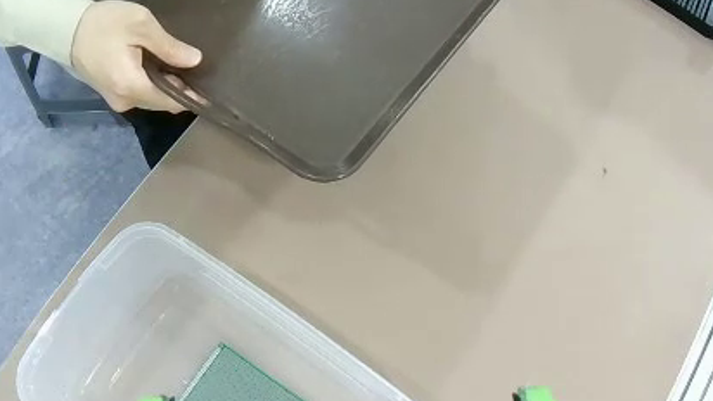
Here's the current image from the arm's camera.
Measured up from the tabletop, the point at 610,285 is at 0.0 cm.
